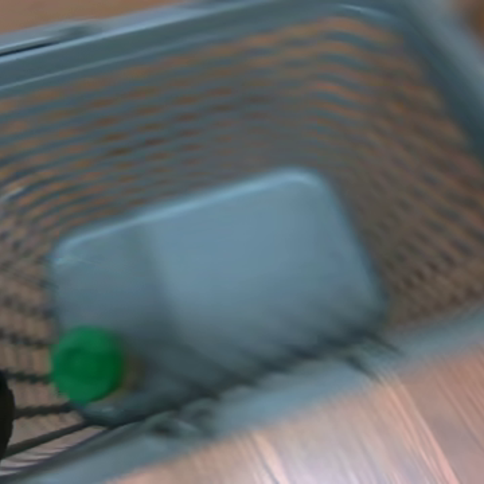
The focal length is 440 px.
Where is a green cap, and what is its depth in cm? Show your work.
Position in the image: (89, 362)
Opposite edges: (88, 327), (88, 402)
Size in the image = 402 − 327 = 75 px
Actual size ≈ 6.5 cm
Depth = focal length × actual size ÷ size in the image = 440 × 6.5 ÷ 75 = 38.1 cm
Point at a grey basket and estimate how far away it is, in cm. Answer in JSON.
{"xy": [205, 28], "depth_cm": 34.0}
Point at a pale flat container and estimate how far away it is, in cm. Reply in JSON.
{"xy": [218, 274], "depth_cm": 50.6}
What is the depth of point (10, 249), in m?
0.426
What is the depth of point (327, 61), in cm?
40.7
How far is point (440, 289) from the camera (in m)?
0.383
